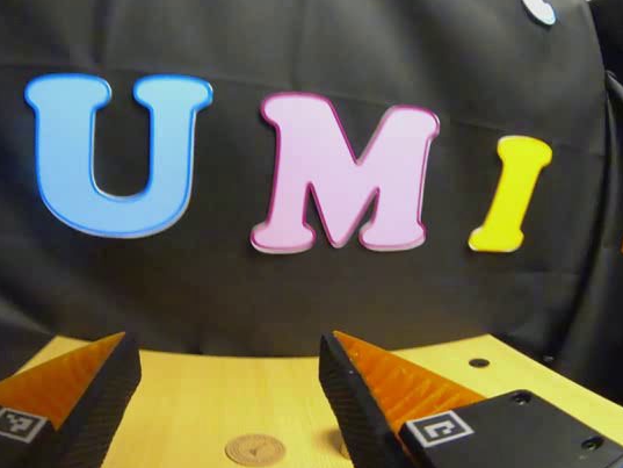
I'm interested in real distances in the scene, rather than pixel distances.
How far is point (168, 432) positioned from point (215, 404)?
12.6cm

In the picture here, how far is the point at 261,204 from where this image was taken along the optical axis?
649 millimetres

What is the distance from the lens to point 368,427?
9.1cm

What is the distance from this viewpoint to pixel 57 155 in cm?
51.7

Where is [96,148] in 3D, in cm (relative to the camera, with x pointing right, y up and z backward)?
(-36.2, 15.8, -53.7)

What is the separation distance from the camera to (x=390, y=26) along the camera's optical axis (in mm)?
599

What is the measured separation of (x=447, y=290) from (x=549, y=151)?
45.2 centimetres

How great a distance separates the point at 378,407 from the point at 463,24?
2.634ft

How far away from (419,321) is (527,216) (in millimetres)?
382

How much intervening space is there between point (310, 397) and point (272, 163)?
0.53 meters

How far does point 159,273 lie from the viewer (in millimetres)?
659

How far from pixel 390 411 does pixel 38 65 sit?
2.390ft

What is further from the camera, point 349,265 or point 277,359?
point 277,359

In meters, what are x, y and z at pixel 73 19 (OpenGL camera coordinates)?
(-0.412, 0.426, -0.452)

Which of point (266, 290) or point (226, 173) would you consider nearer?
point (226, 173)

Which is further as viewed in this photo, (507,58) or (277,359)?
(277,359)

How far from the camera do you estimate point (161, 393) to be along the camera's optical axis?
0.62 metres

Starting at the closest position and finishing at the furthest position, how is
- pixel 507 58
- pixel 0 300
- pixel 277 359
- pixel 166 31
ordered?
pixel 166 31
pixel 0 300
pixel 507 58
pixel 277 359

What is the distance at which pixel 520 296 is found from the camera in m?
0.91

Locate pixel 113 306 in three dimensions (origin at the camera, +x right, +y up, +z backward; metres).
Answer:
(-0.399, -0.186, -0.683)

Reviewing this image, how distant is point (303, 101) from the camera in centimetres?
60.5

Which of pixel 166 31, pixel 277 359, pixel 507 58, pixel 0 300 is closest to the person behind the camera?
pixel 166 31

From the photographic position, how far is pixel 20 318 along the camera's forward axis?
618 mm
